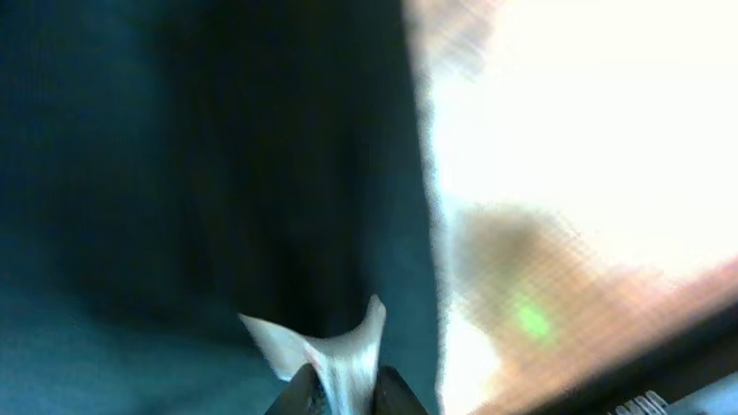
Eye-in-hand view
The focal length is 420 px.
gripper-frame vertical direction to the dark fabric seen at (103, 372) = down
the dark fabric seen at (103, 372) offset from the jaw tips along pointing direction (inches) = 1.4
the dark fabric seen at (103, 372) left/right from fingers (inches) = left 3.2
